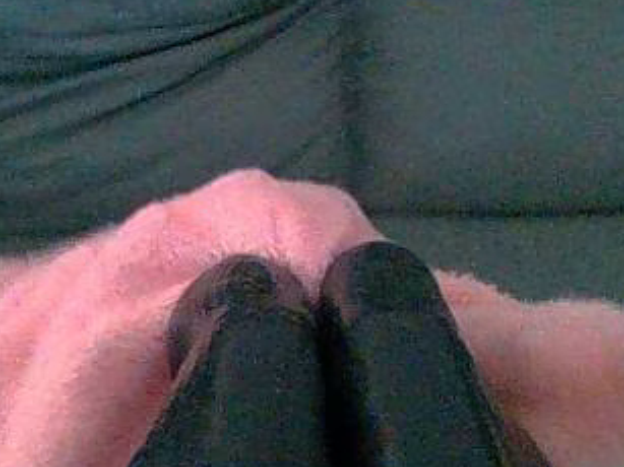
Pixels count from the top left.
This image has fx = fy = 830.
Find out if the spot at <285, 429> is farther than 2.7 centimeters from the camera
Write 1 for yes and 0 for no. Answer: 1
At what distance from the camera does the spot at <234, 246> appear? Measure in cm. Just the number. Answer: 10.7
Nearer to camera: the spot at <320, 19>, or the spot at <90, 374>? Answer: spot at <90, 374>
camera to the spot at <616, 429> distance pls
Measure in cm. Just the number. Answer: 9.4
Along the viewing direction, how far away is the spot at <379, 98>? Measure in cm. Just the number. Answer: 69.3
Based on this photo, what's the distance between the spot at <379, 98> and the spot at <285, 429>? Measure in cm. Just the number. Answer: 64.6
